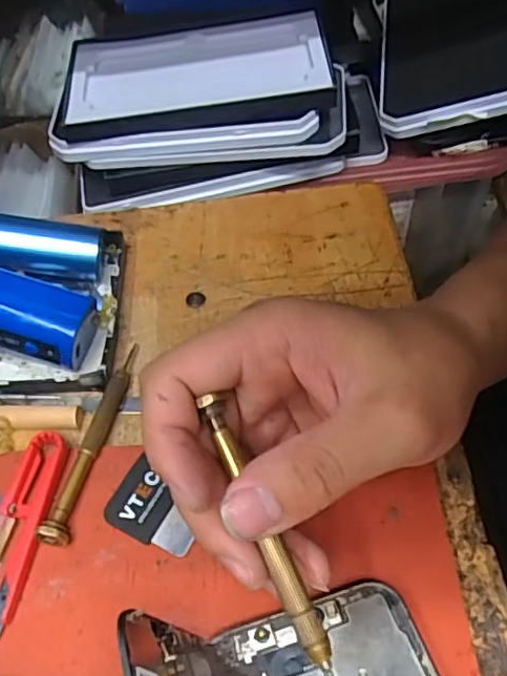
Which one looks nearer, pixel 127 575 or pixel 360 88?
pixel 127 575

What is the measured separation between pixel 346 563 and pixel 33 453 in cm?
14.5

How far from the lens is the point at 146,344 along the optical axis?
32.4cm

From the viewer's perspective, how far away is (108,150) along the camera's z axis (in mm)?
394

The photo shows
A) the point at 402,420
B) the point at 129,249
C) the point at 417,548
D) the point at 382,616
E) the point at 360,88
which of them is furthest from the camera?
the point at 360,88

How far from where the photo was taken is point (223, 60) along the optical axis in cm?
41.6

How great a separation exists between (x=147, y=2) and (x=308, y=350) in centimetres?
33.2

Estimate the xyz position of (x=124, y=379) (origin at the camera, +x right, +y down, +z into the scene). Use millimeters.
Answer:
(-65, 21, 303)

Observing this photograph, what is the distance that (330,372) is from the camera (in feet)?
0.691

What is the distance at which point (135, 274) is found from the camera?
356mm

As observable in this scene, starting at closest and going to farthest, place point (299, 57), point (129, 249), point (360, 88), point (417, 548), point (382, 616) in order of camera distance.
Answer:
1. point (382, 616)
2. point (417, 548)
3. point (129, 249)
4. point (299, 57)
5. point (360, 88)

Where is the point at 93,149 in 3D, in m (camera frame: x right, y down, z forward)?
(-0.103, -0.120, 0.393)

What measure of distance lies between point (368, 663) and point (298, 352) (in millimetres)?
113

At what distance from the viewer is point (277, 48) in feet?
1.376

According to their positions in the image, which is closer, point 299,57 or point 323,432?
point 323,432

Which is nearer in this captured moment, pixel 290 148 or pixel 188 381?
pixel 188 381

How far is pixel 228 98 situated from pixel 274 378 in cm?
23.0

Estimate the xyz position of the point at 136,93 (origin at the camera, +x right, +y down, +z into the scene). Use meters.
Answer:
(-0.076, -0.158, 0.402)

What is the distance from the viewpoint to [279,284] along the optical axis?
1.131ft

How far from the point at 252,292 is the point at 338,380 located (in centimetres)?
14.0

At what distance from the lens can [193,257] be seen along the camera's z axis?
0.362 m

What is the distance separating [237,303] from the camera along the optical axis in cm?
34.0

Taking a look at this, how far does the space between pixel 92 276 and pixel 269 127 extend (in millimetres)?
144
